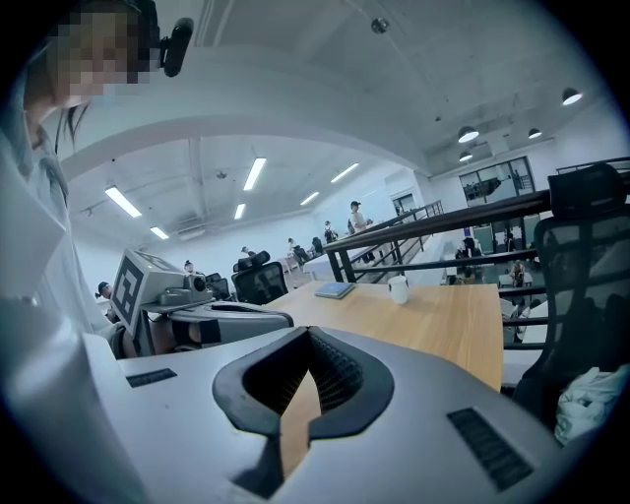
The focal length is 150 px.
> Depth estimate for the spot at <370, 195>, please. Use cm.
About 487.4 cm.
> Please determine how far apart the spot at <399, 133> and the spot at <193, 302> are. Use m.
Best guess: 4.618 m.
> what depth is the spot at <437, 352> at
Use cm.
Depth: 24.5 cm.
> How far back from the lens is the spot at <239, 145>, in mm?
Depth: 2519 mm.
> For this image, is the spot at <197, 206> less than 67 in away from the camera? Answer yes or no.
no
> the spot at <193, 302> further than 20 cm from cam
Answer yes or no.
no
